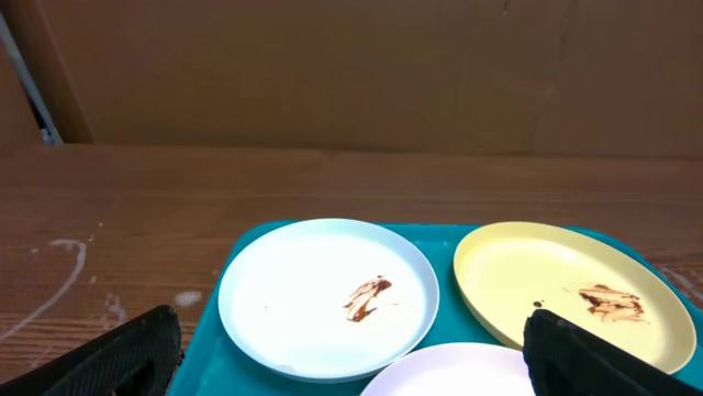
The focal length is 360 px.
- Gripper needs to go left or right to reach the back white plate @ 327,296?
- Left.
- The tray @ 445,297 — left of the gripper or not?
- Nope.
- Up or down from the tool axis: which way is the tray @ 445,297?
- Down.
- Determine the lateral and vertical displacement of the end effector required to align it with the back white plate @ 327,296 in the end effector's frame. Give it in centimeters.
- Left by 2.1 cm and down by 14.6 cm.
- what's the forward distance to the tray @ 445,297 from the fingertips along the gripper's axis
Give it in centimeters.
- ~18.2 cm.
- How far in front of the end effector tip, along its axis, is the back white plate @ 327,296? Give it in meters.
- ~0.178 m.
